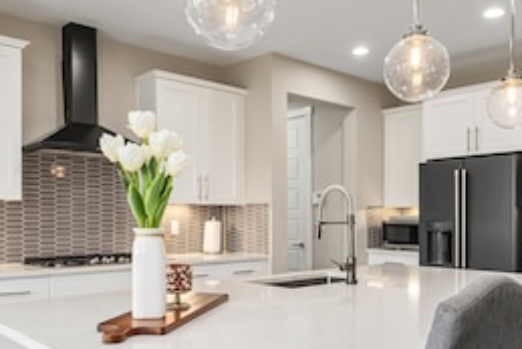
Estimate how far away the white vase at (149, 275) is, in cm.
158.7
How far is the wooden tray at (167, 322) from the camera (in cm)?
154.8
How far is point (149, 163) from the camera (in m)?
1.605
